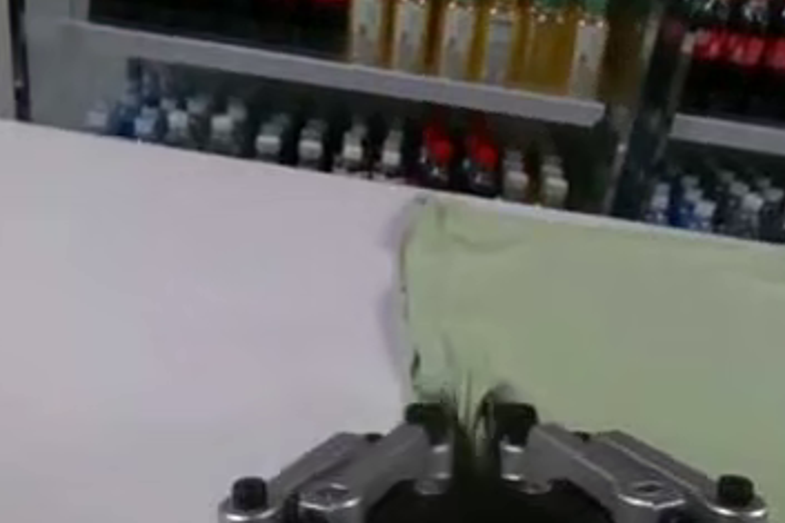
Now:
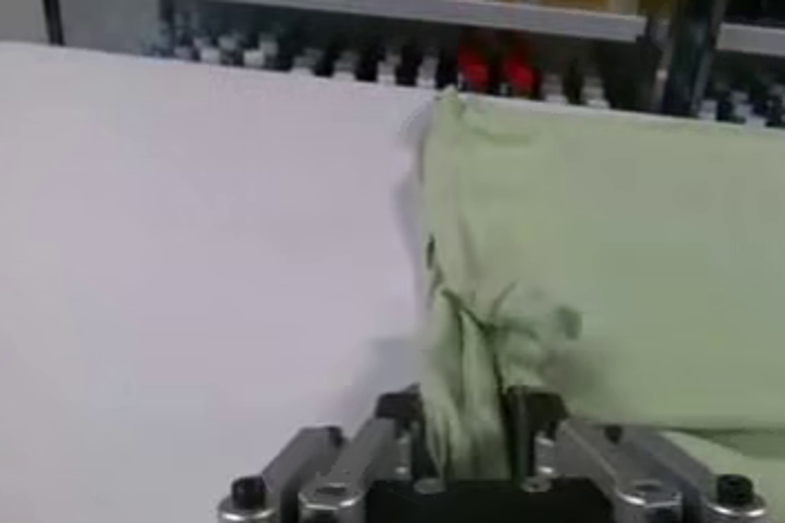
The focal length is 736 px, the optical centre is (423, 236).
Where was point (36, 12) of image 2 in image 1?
[4, 70]
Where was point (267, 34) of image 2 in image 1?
[236, 99]
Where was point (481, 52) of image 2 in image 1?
[445, 127]
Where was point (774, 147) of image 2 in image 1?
[733, 261]
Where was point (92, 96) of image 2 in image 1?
[72, 179]
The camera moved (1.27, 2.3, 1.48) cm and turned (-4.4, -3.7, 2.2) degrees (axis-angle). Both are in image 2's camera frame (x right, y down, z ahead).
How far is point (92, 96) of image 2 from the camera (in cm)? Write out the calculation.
In image 1: (72, 179)
Lens distortion: small
Corrected for the turn = (72, 179) rotated by (4.4, 3.7, -2.2) degrees = (123, 137)
Disparity in y = 137 - 96 = 41 px
Pixels from centre = 137 - 236 = -99 px
Depth = (focal length * move down - pixels from centre * move ahead) / disparity = (736 * 2.3 - (-99) * 1.48) / 41 = (1692.8 - (-146.52)) / 41 = 1839.32 / 41 = 44.9 cm
